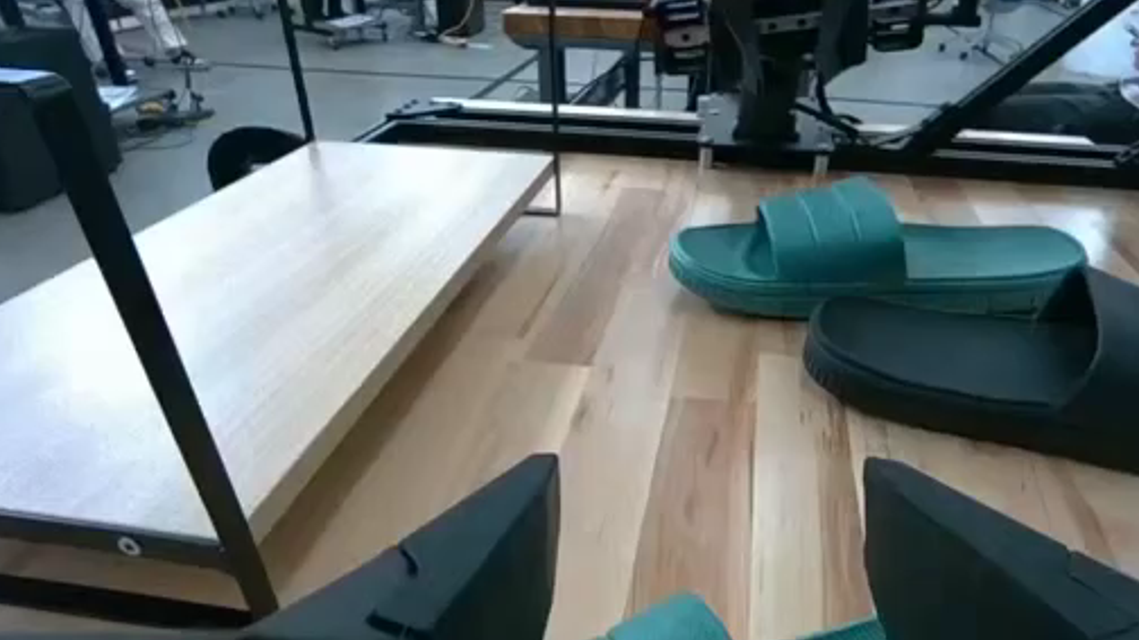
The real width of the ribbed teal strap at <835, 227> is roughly 80mm.
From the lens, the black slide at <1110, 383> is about 323mm away.
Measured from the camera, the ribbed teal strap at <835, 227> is 447mm away.
